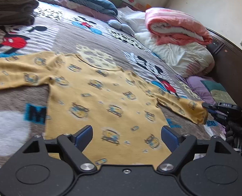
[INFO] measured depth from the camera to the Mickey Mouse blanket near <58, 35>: 40.3 cm
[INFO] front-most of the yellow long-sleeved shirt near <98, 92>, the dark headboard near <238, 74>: the yellow long-sleeved shirt
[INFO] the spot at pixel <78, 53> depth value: 37.3 cm
